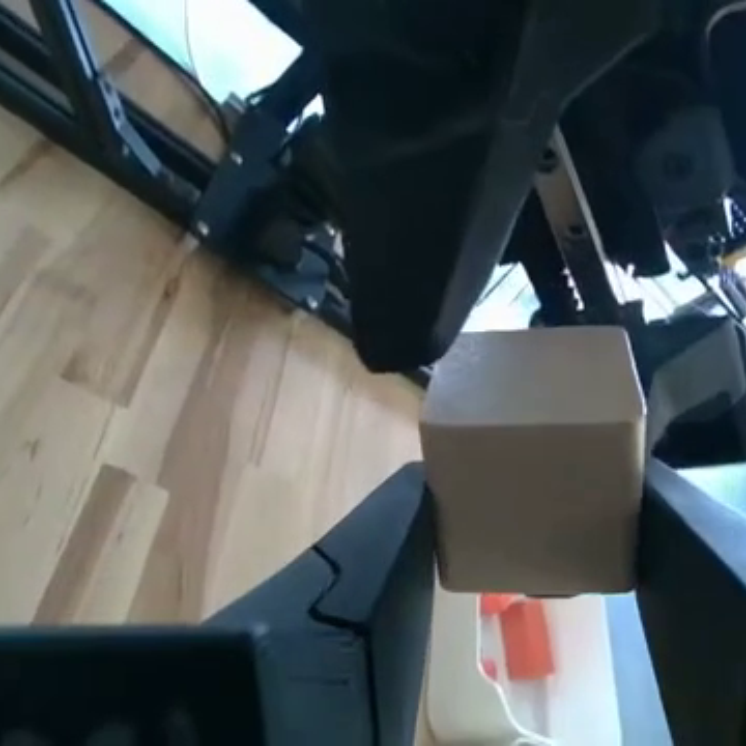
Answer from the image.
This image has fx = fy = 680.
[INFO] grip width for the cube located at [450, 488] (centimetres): 3
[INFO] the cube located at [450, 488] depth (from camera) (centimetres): 9
